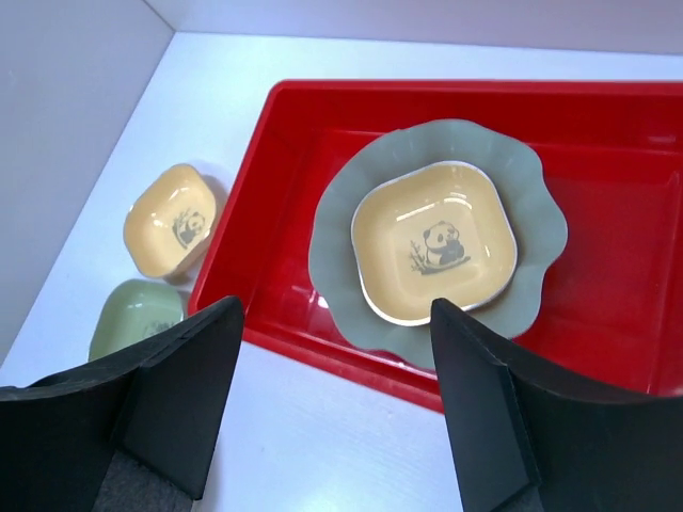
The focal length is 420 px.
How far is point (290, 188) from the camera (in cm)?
51.6
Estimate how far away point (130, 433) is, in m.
0.076
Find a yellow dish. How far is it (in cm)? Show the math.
Location: (169, 223)
Edge pixels: (134, 261), (208, 188)
Span in pixels = √((208 − 134)² + (261 − 188)²) = 104 px
Real span ≈ 13.7 cm
Distance = focal length × real span ÷ span in pixels = 420 × 13.7 ÷ 104 = 55.3 cm
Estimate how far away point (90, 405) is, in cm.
6.4
